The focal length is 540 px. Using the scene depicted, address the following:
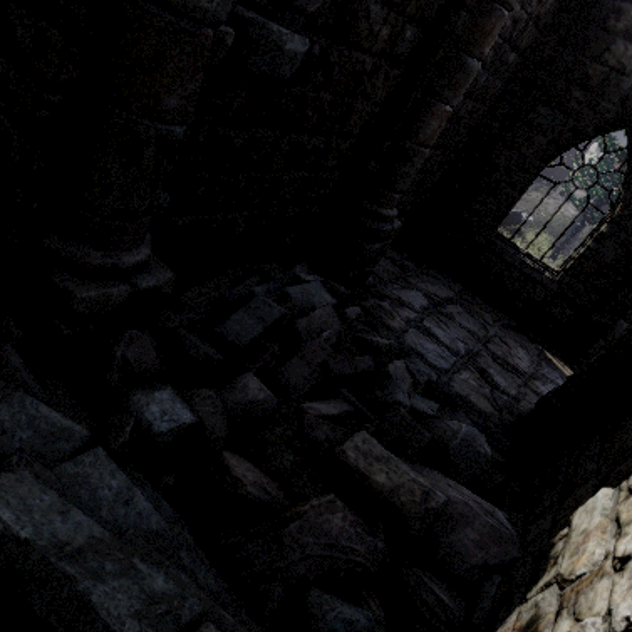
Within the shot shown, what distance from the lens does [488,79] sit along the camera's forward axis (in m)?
9.97

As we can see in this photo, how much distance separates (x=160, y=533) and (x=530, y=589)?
6.68ft

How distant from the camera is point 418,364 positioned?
7.95 metres

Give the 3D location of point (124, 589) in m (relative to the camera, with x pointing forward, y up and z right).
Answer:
(1.90, -1.03, -0.72)

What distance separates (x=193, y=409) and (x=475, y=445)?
2828mm

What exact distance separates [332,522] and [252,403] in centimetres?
126

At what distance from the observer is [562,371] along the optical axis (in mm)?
10655

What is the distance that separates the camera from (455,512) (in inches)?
167

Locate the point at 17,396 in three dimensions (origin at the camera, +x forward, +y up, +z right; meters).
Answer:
(3.01, -0.49, -1.81)

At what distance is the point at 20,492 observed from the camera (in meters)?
2.21

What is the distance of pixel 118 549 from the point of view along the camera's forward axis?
7.05 ft

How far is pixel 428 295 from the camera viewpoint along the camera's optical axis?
10564 mm

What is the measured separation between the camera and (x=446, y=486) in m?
4.50

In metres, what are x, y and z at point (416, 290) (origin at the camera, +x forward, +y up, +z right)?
(10.48, 0.44, 1.81)

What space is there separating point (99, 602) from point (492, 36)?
25.3 ft

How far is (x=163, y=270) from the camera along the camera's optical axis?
4225 millimetres
